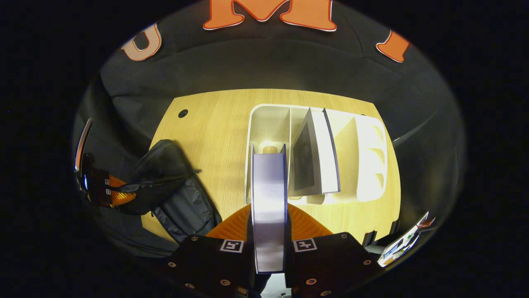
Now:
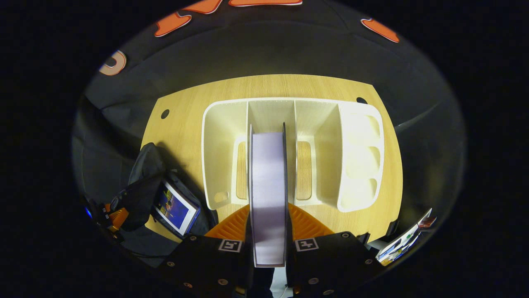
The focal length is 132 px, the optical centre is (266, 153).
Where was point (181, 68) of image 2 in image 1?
[211, 70]
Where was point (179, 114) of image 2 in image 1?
[199, 115]
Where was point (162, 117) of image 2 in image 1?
[179, 116]
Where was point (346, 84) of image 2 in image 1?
[351, 102]
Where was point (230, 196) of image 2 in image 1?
[254, 195]
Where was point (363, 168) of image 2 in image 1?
[373, 164]
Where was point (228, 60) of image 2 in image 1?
[257, 71]
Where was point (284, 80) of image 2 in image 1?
[300, 95]
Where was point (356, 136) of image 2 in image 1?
[367, 140]
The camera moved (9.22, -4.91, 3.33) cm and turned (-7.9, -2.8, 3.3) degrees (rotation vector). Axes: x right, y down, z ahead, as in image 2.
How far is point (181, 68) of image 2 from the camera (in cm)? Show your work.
Match in image 1: (211, 70)
Lens distortion: too large to triangulate
Depth ≈ 30.8 cm
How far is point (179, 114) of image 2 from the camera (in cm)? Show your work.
Match in image 1: (199, 115)
Lens distortion: too large to triangulate
Depth ≈ 46.1 cm
